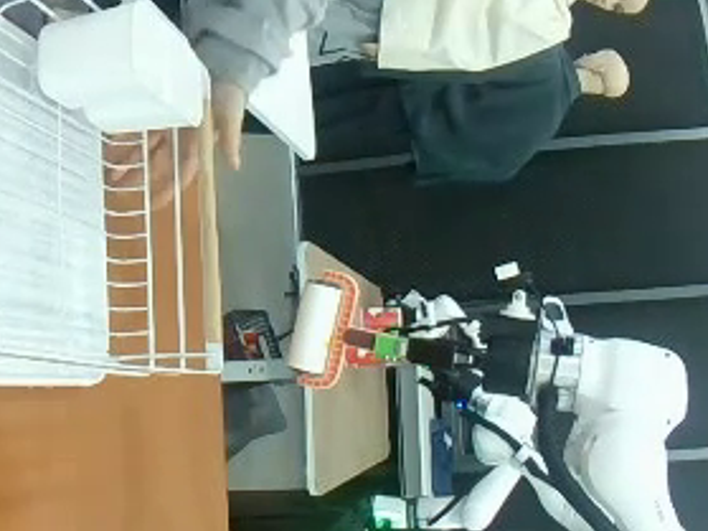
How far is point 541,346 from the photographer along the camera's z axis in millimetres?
1011

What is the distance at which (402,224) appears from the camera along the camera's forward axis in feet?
12.866

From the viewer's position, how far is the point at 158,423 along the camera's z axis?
3.330 feet

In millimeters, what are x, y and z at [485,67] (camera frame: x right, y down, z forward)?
(361, -530, 2426)

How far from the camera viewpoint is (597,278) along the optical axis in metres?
3.772

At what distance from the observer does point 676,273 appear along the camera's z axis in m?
3.708

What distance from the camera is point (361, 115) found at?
370.0 cm

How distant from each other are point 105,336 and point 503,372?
438 millimetres

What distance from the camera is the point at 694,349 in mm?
3672

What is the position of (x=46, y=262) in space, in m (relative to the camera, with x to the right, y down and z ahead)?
(-0.270, -0.004, 0.782)

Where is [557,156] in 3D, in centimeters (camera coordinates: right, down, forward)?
(86.6, -46.4, 383.7)

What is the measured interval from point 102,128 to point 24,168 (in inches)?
6.81

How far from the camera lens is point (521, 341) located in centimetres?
101.8

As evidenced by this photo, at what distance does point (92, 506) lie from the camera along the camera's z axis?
82.8cm

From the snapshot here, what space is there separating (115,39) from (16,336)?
0.282m

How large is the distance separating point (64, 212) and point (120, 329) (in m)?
0.164
